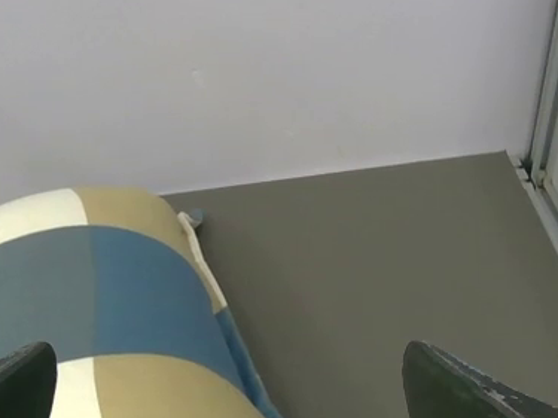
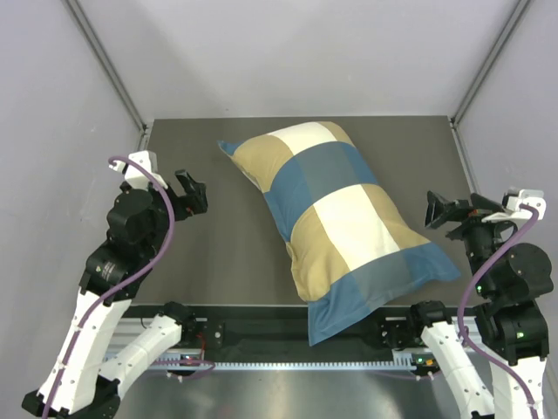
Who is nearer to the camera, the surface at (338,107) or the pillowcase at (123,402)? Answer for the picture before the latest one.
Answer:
The pillowcase at (123,402)
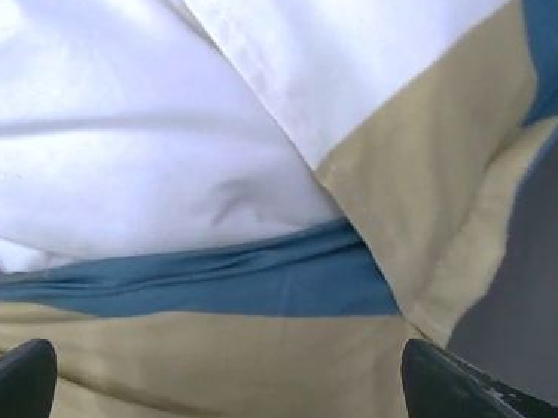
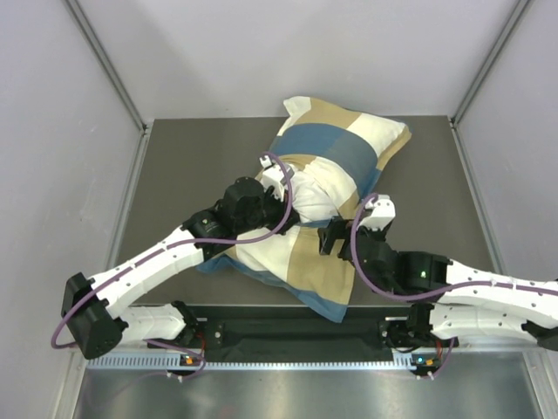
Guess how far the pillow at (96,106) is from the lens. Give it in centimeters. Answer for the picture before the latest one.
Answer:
About 15.6 cm
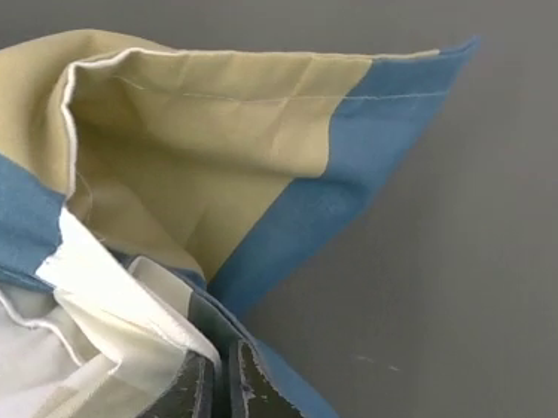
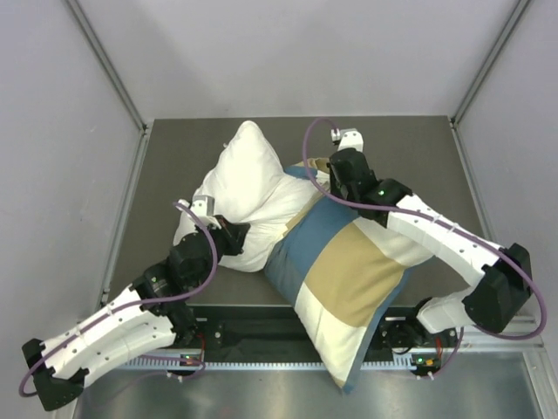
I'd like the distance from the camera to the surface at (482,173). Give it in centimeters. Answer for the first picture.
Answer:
About 81.3 cm
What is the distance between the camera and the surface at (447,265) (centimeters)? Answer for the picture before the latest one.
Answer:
About 35.8 cm
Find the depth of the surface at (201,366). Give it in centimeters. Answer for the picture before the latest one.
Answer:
About 11.7 cm
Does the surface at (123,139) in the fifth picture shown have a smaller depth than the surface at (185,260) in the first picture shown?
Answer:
Yes
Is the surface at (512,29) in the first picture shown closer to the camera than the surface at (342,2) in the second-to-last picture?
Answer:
No
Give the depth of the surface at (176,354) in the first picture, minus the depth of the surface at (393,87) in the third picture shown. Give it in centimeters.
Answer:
20.2 cm
